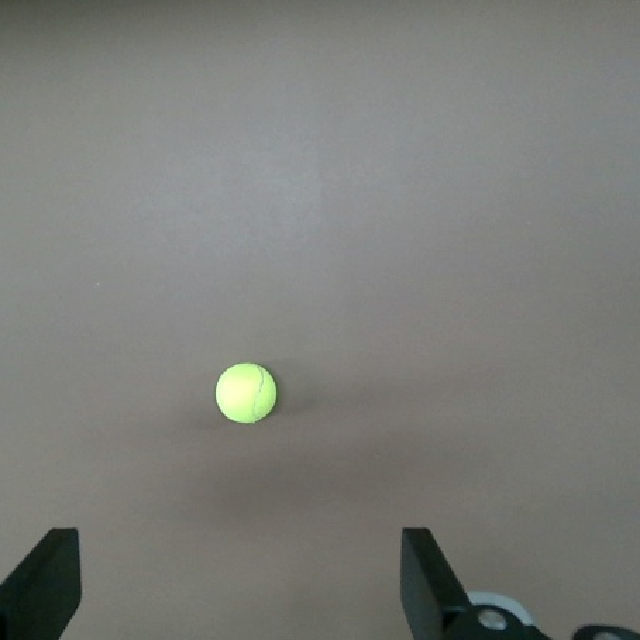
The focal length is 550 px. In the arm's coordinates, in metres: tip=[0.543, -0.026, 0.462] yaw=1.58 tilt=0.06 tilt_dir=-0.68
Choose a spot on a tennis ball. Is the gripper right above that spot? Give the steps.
Tennis ball: pixel (245, 388)
Going straight down, the gripper lands at: (284, 329)
Offset right in the image ≈ -0.041 m
Offset up in the image ≈ -0.055 m
Image right, in the arm's axes = (cos(yaw), sin(yaw)) = (cos(1.58), sin(1.58)) = (-0.009, 1.000)
Image up, in the arm's axes = (-sin(yaw), cos(yaw)) = (-1.000, -0.009)
Move = offset right × image right + offset up × image up = -0.041 × (-0.009, 1.000) + (-0.055) × (-1.000, -0.009) = (0.055, -0.041) m
New position = tip + move = (0.543, -0.026) + (0.055, -0.041) = (0.598, -0.067) m
Distance to move = √(0.055² + (-0.041)²) = 0.069 m
Lined up (within 0.02 m)? 0.069 ≥ 0.02, so no
